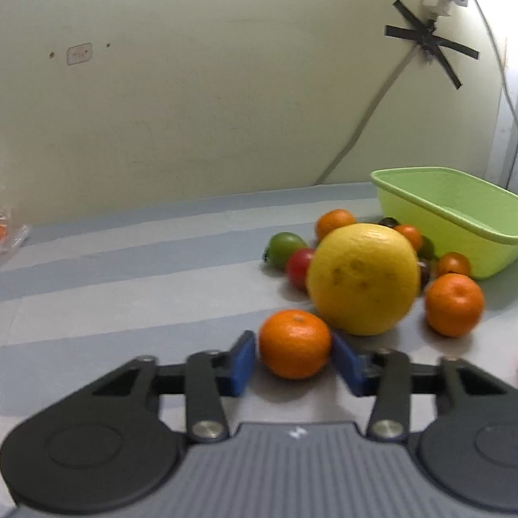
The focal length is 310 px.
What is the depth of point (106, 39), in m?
0.232
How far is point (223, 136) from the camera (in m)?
0.366
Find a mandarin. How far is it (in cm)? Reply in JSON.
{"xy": [294, 342], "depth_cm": 12.7}
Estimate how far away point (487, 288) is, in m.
0.218
